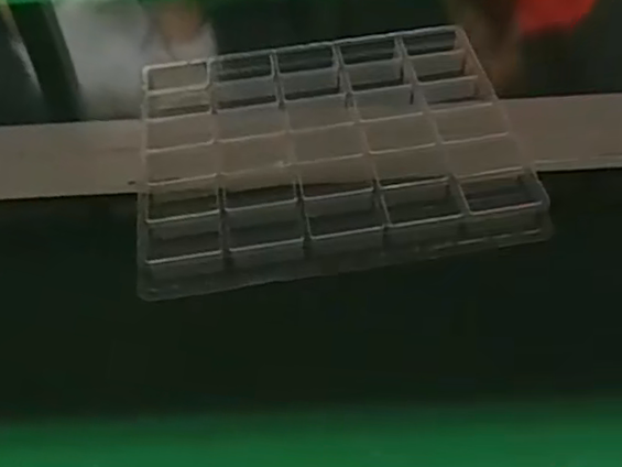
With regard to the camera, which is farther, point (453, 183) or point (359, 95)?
point (359, 95)

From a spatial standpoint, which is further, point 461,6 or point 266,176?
point 461,6

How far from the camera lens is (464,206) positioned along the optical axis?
492 mm

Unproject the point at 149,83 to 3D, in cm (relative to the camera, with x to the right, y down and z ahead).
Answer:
(-13.8, -12.8, 59.8)

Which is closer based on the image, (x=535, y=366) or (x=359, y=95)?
(x=359, y=95)

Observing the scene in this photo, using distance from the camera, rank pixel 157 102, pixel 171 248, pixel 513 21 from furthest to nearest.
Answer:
pixel 513 21
pixel 157 102
pixel 171 248

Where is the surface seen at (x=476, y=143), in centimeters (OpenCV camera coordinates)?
(12.3, -6.7, 52.0)

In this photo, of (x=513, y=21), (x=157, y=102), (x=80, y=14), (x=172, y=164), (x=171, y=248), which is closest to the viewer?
(x=171, y=248)

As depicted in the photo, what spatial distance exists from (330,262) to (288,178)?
7.2 cm

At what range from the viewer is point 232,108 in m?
0.584

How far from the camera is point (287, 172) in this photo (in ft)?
1.713

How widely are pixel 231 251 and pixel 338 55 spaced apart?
8.95 inches

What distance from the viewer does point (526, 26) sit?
1572 mm

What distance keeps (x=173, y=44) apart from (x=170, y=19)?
0.167 ft

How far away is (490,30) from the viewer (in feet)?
5.293

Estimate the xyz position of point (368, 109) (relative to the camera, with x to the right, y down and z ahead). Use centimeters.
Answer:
(4.6, -10.0, 56.4)

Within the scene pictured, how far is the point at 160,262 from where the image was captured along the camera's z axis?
475 millimetres

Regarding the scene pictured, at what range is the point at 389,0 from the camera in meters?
1.645

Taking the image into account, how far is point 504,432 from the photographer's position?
0.764m

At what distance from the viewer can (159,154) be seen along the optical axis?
1.782 ft

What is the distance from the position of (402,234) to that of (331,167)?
0.074 meters

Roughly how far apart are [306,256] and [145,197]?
127mm
